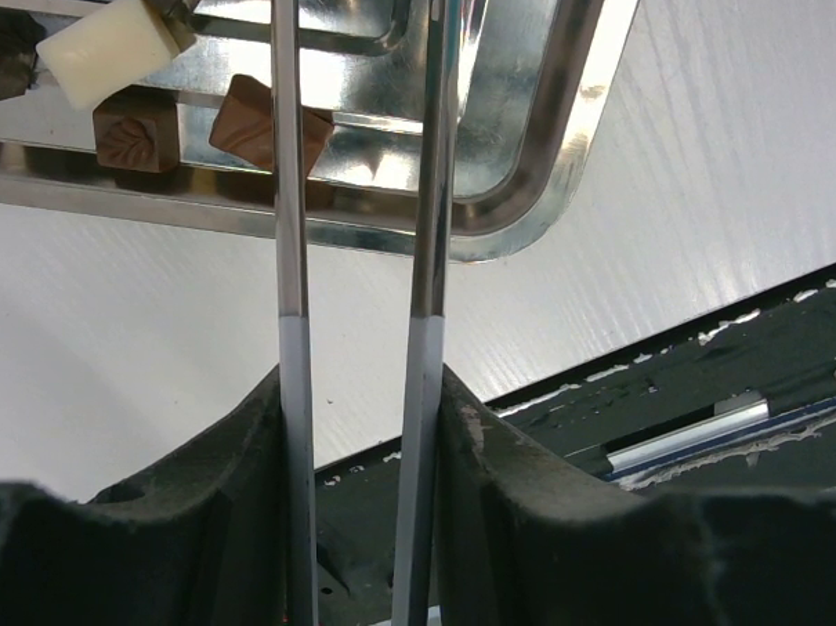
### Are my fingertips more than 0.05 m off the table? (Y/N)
Y

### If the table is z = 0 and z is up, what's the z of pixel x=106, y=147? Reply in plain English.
Its height is 0.02 m.

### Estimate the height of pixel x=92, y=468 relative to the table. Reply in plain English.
Its height is 0.00 m.

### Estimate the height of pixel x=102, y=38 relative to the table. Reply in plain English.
It's 0.02 m up.

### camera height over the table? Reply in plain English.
The camera is at 0.20 m.

